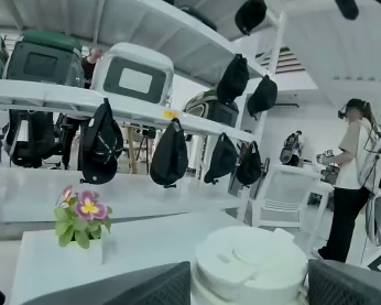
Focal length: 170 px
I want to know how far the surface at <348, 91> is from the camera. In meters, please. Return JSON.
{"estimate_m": 2.473}
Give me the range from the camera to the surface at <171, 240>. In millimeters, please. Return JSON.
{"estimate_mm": 417}
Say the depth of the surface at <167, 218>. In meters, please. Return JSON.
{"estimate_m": 0.545}
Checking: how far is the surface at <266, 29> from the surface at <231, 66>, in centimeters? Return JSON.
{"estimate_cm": 65.1}
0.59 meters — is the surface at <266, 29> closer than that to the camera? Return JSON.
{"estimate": false}
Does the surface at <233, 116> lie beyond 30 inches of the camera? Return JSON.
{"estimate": true}
